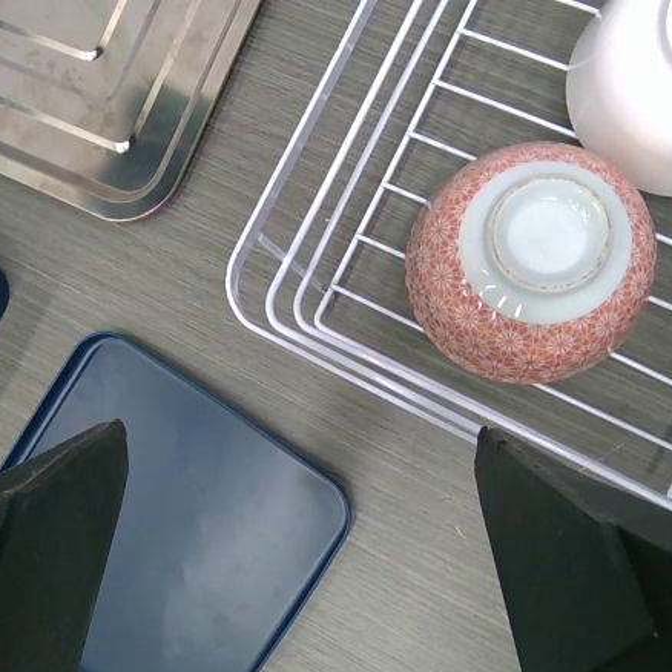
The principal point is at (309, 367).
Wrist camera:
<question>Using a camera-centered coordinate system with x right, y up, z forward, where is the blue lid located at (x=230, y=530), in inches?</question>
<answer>(-1.7, -3.5, 13.1)</answer>
